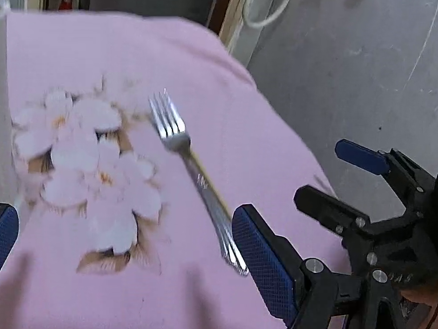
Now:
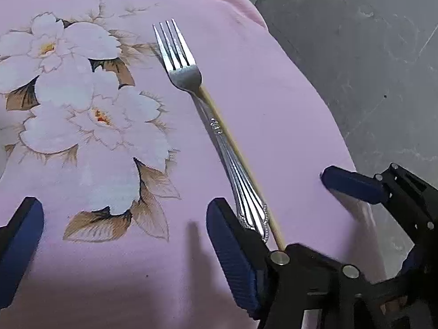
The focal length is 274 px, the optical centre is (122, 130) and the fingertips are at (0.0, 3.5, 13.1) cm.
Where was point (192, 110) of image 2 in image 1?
[182, 170]
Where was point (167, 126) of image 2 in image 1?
[160, 184]
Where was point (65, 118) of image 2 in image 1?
[76, 180]
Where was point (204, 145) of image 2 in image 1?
[192, 198]
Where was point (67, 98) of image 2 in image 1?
[77, 163]
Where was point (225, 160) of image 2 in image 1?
[211, 209]
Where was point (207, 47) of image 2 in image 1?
[197, 110]
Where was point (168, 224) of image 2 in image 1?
[161, 262]
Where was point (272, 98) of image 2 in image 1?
[256, 151]
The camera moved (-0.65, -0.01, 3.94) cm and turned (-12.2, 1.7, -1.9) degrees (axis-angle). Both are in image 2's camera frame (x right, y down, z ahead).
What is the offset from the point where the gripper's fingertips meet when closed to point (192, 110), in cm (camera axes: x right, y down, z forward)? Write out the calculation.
In image 1: (182, 170)
Lens distortion: small
Corrected for the turn = (182, 170) rotated by (12.2, -1.7, 1.9) degrees = (173, 113)
Shift in x = 173 - 192 = -19 px
Pixels from centre = 173 - 122 = 51 px
Depth = (focal length × move right - pixels from centre × move ahead) / shift = (274 × (-0.65) - 51 × 3.94) / (-19) = (-178.1 - 200.94) / (-19) = -379.04 / (-19) = 19.9 cm
Right of the camera = (x - centre x) × depth / focal length = (192 - 122) × 19.9 / 274 = 5.1 cm
Down from the camera = (y - centre y) × depth / focal length = (110 - 130) × 19.9 / 274 = -1.5 cm
Offset = (right, down, depth) - fingertips = (5.1, -1.5, 19.9) - (0.0, 3.5, 13.1) = (5.1, -5.0, 6.8) cm
Would closing now pinch that exact spot? no
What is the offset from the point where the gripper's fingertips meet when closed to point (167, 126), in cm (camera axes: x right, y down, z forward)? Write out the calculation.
In image 1: (160, 184)
Lens distortion: small
Corrected for the turn = (160, 184) rotated by (12.2, -1.7, 1.9) degrees = (150, 126)
Shift in x = 150 - 167 = -17 px
Pixels from centre = 150 - 122 = 28 px
Depth = (focal length × move right - pixels from centre × move ahead) / shift = (274 × (-0.65) - 28 × 3.94) / (-17) = (-178.1 - 110.32) / (-17) = -288.42 / (-17) = 17.0 cm
Right of the camera = (x - centre x) × depth / focal length = (167 - 122) × 17.0 / 274 = 2.8 cm
Down from the camera = (y - centre y) × depth / focal length = (126 - 130) × 17.0 / 274 = -0.2 cm
Offset = (right, down, depth) - fingertips = (2.8, -0.2, 17.0) - (0.0, 3.5, 13.1) = (2.8, -3.7, 3.9) cm
Would closing now pinch that exact spot? no
